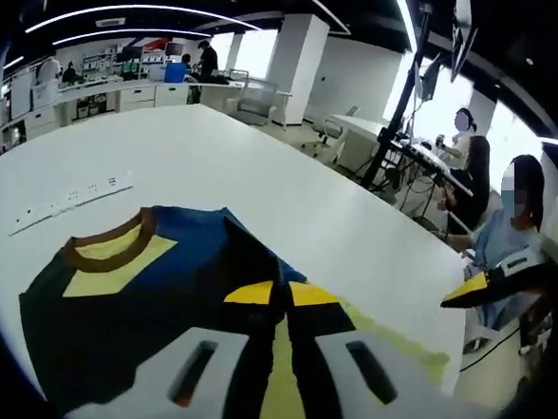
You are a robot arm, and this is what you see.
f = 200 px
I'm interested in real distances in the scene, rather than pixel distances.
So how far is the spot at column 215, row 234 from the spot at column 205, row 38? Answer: 7.94 meters
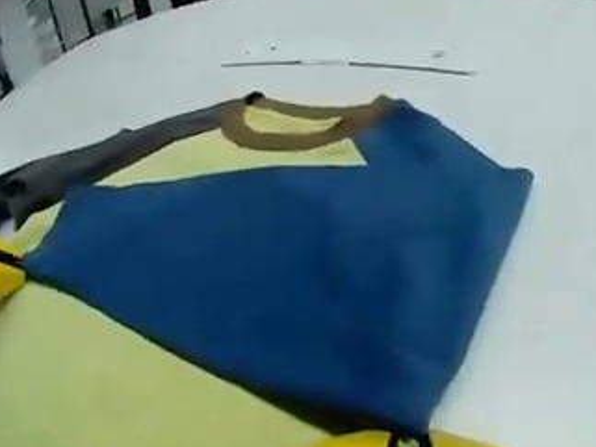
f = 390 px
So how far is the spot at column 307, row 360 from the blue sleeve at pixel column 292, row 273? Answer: 0.04 meters
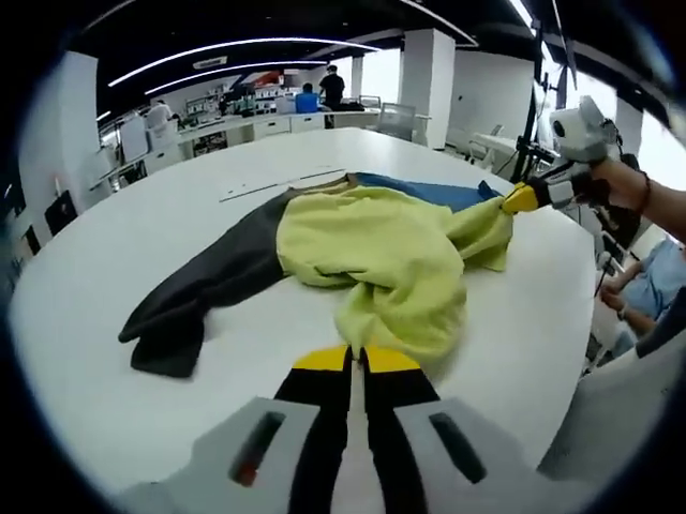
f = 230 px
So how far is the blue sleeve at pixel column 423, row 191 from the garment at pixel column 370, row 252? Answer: 0.26 meters
